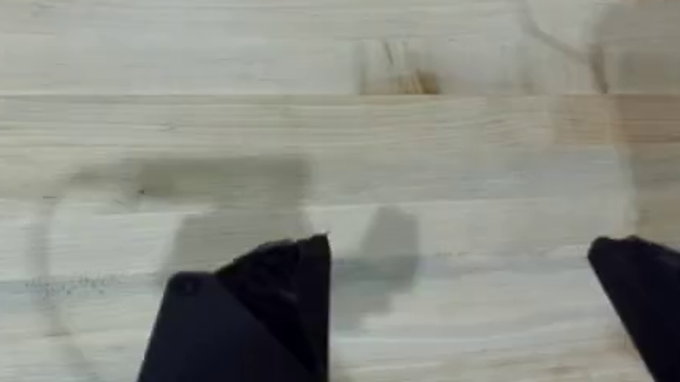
Q: closer to camera: the surface at x=116, y=262 or the surface at x=525, y=351?
A: the surface at x=116, y=262
Q: The surface at x=457, y=22 — depth? Don't use digits.
A: fifty-one centimetres
Q: how far away is the surface at x=300, y=76 from the camera in this shot
Don't use digits.
A: forty-eight centimetres
Q: Work out how far the surface at x=355, y=141 is from the camera's viewpoint. Don't use digits.
A: forty-nine centimetres
Q: Check: the surface at x=287, y=32 nearer than 30 centimetres to camera? Return a boolean.
A: false
Q: From this vantage point, how far off is the surface at x=550, y=235? Don't use digits.
A: fifty-three centimetres
Q: Length of the straight line joining the surface at x=525, y=351 and the surface at x=550, y=235? Don't use digits.
A: eleven centimetres
Q: From the surface at x=287, y=32, how far is the surface at x=457, y=22? Don't use digits.
A: fifteen centimetres
